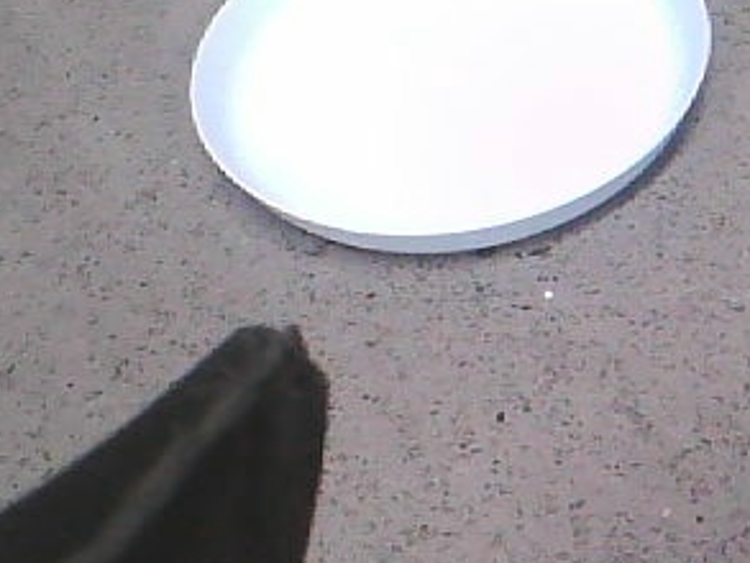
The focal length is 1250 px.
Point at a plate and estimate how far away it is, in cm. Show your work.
Location: (446, 72)
Edges: (195, 125), (707, 23)
Size in pixels = √((707 - 195)² + (125 - 23)²) = 522 px
Physical size ≈ 18.1 cm
Distance = focal length × physical size / size in pixels = 1250 × 18.1 / 522 = 43.3 cm
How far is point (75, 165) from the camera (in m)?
0.445
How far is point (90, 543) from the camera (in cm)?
7.9
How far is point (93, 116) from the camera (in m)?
0.464
